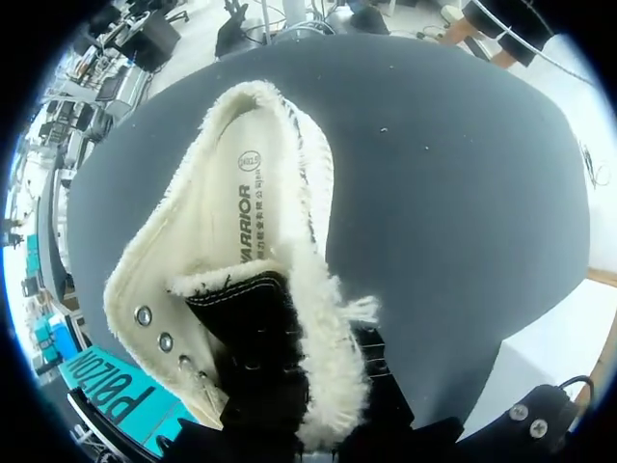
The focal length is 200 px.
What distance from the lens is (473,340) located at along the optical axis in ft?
0.463

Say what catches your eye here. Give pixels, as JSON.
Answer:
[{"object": "black tongue", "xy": [242, 300]}, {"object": "shoe", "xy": [242, 155]}]

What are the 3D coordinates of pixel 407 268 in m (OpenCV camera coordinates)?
(0.070, 0.023, 0.142)

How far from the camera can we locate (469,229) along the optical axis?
0.135 metres

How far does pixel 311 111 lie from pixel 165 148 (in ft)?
0.494

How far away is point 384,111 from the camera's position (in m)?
0.135

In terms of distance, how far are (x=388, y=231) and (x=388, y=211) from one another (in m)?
0.015

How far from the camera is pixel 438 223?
13.8 centimetres

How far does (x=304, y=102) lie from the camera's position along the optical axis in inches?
5.47

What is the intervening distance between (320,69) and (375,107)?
0.062 metres

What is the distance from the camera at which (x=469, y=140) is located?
0.129m

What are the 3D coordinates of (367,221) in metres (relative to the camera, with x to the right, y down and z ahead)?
(0.038, -0.012, 0.142)

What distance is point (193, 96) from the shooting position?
0.478 ft

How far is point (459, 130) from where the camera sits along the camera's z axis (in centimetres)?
13.0

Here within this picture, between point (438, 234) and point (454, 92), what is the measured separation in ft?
0.489
